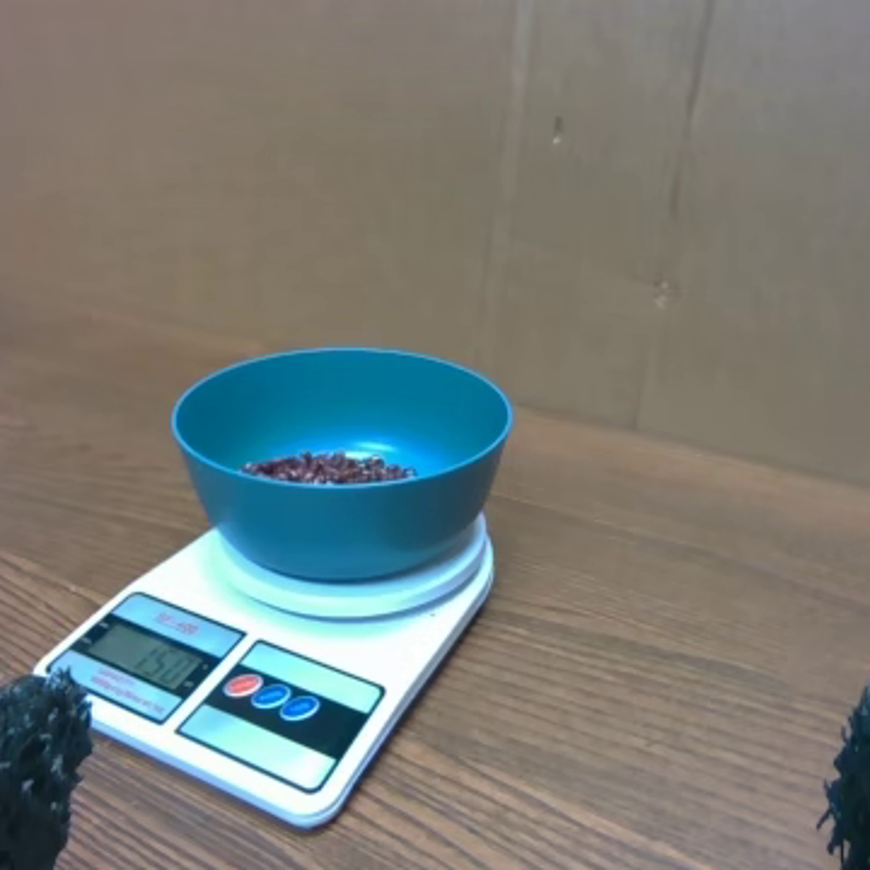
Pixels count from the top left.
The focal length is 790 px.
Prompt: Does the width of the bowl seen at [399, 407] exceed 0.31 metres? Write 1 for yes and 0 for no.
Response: 0

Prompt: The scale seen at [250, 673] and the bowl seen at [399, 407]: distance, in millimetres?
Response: Best guess: 187 millimetres.

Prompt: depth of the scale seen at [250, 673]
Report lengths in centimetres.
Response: The camera is 33.7 centimetres from the scale seen at [250, 673].

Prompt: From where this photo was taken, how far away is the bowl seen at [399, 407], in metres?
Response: About 0.471 metres from the camera.

